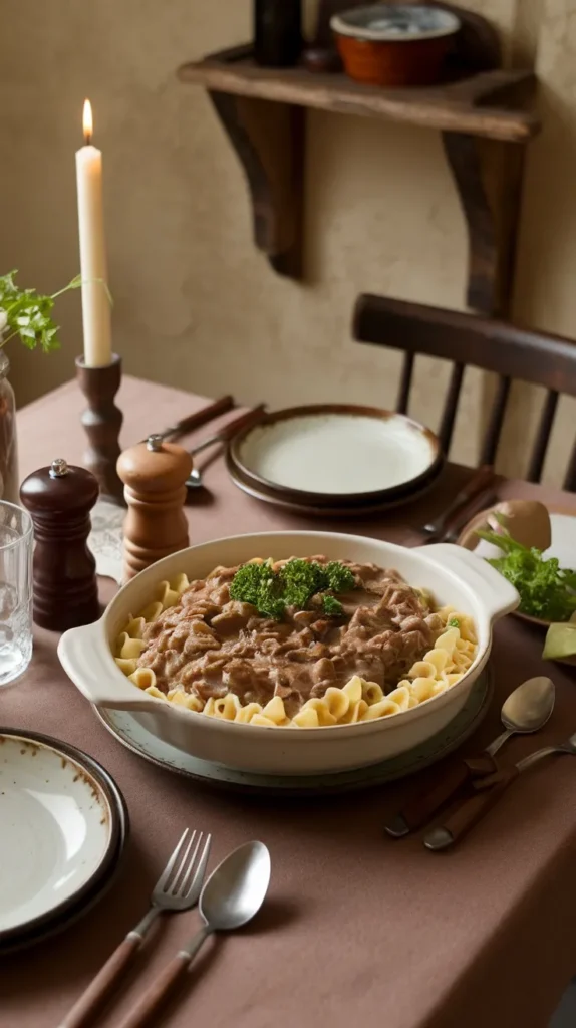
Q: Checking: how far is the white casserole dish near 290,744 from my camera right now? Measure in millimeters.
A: 1386 millimeters
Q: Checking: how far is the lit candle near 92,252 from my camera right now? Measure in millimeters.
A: 1719 millimeters
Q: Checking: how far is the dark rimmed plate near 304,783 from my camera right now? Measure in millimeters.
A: 1431 millimeters
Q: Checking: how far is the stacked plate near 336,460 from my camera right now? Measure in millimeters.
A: 1953 millimeters
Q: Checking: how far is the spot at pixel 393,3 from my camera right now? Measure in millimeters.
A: 2559 millimeters
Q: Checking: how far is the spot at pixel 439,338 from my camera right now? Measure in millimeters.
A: 2202 millimeters
